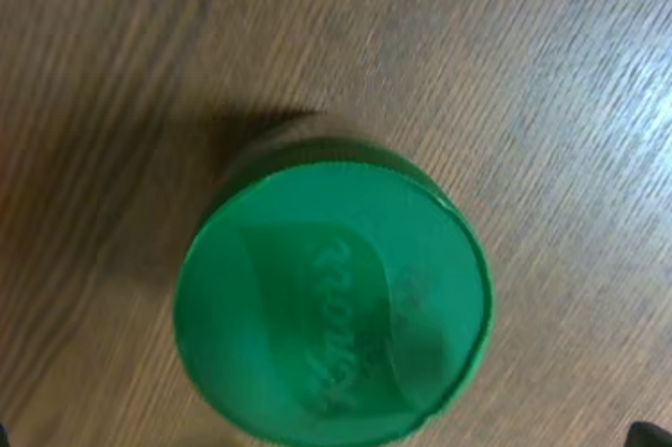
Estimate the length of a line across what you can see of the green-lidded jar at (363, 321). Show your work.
Real span ≈ 6.3 cm
Endpoints: (206, 221), (462, 384)
Span in pixels = √((462 − 206)² + (384 − 221)²) = 303 px
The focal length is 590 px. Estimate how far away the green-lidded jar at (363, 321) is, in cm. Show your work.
Depth = focal length × real span ÷ span in pixels = 590 × 6.3 ÷ 303 = 12.3 cm
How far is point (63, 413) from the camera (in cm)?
21.8
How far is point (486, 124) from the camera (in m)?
0.191
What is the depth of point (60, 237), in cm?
19.6
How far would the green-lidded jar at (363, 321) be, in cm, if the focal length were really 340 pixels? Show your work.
Depth = focal length × real span ÷ span in pixels = 340 × 6.3 ÷ 303 = 7.1 cm
